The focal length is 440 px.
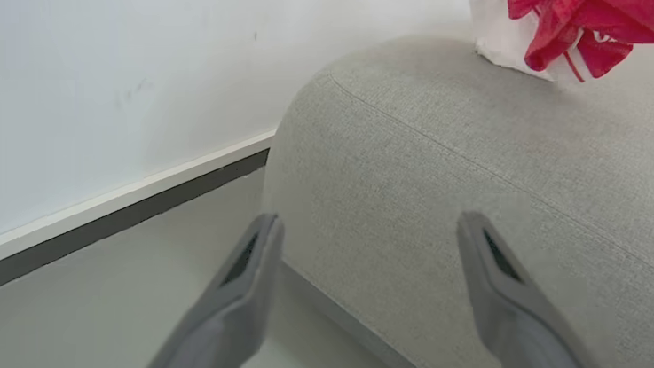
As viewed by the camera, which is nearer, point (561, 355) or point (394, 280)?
point (561, 355)

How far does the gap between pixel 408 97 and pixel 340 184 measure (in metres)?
0.104

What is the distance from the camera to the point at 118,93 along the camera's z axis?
0.533 m

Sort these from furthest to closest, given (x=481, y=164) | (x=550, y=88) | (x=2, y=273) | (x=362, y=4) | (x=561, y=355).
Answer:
(x=362, y=4), (x=2, y=273), (x=550, y=88), (x=481, y=164), (x=561, y=355)

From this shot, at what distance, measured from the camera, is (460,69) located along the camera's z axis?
0.432 metres

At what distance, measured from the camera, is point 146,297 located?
57.0 centimetres

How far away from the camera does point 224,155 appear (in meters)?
0.730

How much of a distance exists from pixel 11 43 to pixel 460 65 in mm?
436

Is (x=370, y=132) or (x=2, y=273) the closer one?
(x=370, y=132)

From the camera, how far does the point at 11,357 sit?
1.561 ft

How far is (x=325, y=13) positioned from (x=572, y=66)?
1.482 ft

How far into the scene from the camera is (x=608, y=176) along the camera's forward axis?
337 mm

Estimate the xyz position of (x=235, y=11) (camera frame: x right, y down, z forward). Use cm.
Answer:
(-12.3, -23.5, 60.2)

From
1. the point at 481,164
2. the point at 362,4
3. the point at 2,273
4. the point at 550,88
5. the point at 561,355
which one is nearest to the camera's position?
the point at 561,355

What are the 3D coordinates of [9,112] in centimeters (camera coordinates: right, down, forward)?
(-31.9, -7.2, 45.0)

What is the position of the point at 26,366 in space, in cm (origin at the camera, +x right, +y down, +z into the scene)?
(-32.2, 19.6, 47.1)

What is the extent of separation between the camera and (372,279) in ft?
1.400

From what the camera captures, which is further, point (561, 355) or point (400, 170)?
point (400, 170)

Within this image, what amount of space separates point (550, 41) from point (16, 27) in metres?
0.492

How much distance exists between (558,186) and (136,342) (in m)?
0.485

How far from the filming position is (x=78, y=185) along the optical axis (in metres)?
0.557

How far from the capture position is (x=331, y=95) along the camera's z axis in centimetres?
42.7

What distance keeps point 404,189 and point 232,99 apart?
1.303 ft
